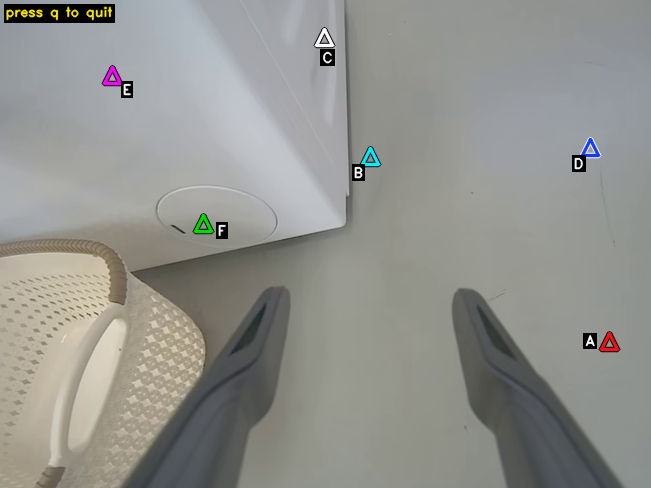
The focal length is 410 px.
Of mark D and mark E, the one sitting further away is mark D.
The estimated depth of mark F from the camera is 40.3 cm.
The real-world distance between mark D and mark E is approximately 39.0 cm.
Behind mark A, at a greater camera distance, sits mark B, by 16.7 cm.
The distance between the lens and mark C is 44.0 cm.
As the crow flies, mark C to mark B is 13.8 cm.
